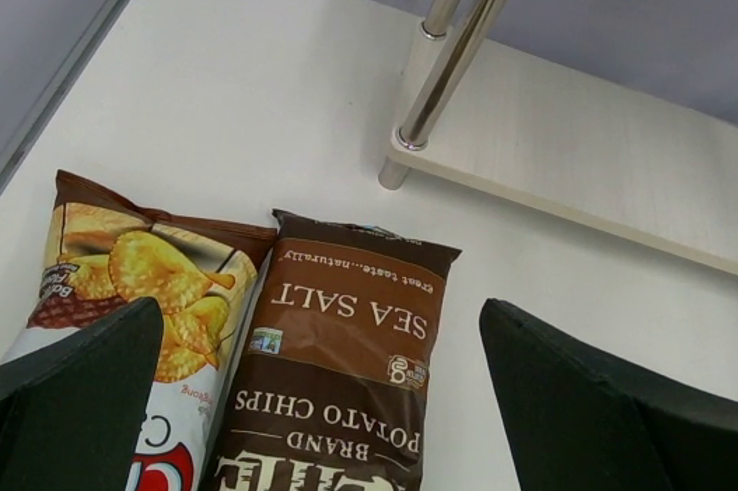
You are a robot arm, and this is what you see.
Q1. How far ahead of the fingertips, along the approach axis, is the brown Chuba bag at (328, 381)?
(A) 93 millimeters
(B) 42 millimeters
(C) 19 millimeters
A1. A

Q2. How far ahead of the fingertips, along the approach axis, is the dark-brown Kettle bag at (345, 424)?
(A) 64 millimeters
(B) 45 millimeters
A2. A

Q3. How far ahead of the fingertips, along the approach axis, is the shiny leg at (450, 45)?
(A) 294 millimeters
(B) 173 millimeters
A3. A

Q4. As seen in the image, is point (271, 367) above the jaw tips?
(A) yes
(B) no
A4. B

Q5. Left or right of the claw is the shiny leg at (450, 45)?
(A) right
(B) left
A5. A

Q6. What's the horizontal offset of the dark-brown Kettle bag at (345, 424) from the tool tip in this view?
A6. Right: 10 millimeters.

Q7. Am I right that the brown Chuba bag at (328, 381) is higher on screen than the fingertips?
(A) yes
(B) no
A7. B

